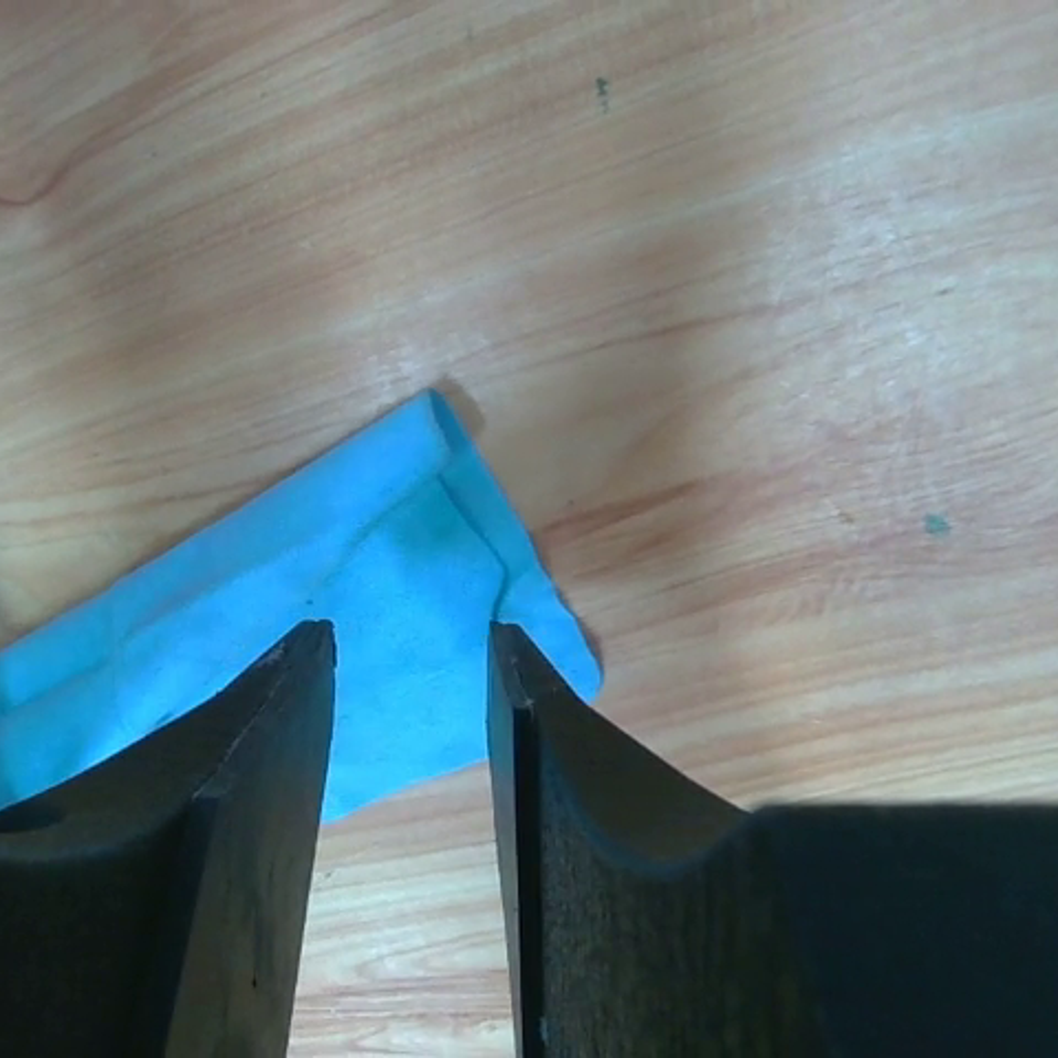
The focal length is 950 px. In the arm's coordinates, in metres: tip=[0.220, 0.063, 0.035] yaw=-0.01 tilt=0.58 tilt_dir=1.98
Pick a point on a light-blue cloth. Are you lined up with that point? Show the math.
Light-blue cloth: pixel (380, 545)
Where the gripper would land: (441, 597)
Gap right in the image ≈ -0.010 m
Gap up in the image ≈ 0.009 m
Image right, in the arm's axes = (cos(yaw), sin(yaw)) = (cos(-0.01), sin(-0.01)) = (1.000, -0.010)
Image up, in the arm's axes = (-sin(yaw), cos(yaw)) = (0.010, 1.000)
Move = gap right × image right + gap up × image up = -0.010 × (1.000, -0.010) + 0.009 × (0.010, 1.000) = (-0.010, 0.009) m
Target = tip + move = (0.220, 0.063) + (-0.010, 0.009) = (0.210, 0.072) m
Distance to move = √((-0.010)² + 0.009²) = 0.013 m
Lined up (within 0.02 m)? 0.013 < 0.02, so yes
